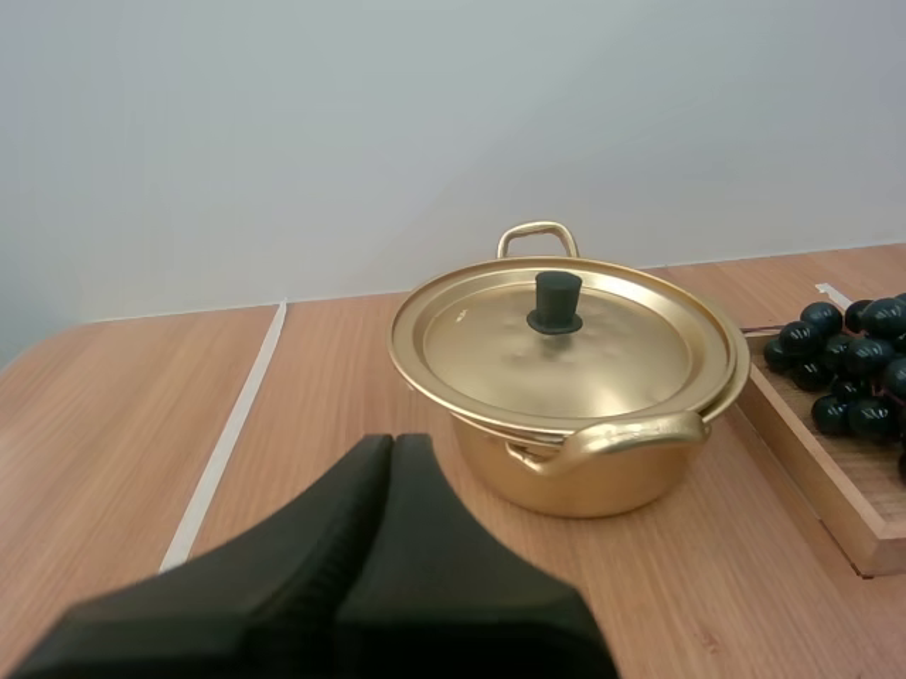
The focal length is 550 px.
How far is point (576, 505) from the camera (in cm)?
25.6
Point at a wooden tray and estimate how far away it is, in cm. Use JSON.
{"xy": [847, 477], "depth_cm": 25.1}
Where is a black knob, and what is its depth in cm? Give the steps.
Location: (558, 289)
Edge pixels: (554, 272), (554, 334)
Apparent size = 334 - 272 = 62 px
Physical size ≈ 3.1 cm
Distance = focal length · physical size / apparent size = 550 · 3.1 / 62 = 27.5 cm
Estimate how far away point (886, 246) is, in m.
0.493
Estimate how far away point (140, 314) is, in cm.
49.5
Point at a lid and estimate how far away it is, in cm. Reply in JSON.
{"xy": [540, 345], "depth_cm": 26.6}
